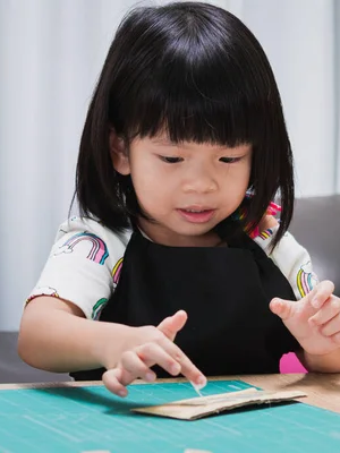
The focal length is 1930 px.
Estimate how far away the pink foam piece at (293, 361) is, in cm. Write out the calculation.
Edges: (279, 370), (307, 370)
True span ≈ 2.3 cm
Apparent span = 307 - 279 = 28 px
Depth = focal length · true span / apparent span = 1930 · 2.3 / 28 = 158.5 cm
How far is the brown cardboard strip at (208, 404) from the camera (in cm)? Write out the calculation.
Edges: (132, 410), (306, 395)
True span ≈ 11.2 cm
Apparent span = √((306 - 132)² + (410 - 395)²) = 175 px
Depth = focal length · true span / apparent span = 1930 · 11.2 / 175 = 123.5 cm
